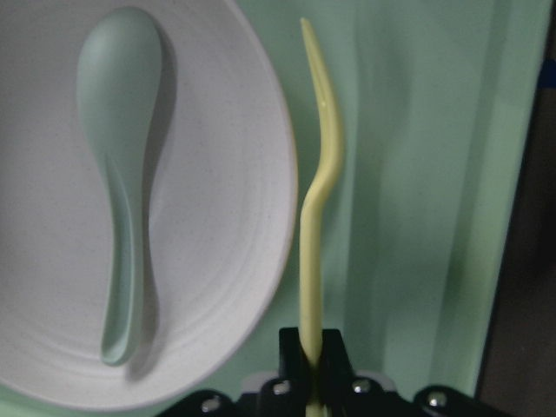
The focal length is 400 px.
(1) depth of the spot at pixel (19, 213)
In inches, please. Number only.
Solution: 7.6
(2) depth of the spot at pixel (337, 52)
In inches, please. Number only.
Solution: 6.2
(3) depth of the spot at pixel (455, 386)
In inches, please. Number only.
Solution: 6.3
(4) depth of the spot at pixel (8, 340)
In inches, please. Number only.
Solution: 7.4
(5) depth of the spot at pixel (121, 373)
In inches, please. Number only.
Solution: 7.1
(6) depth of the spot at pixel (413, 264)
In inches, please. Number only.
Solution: 6.4
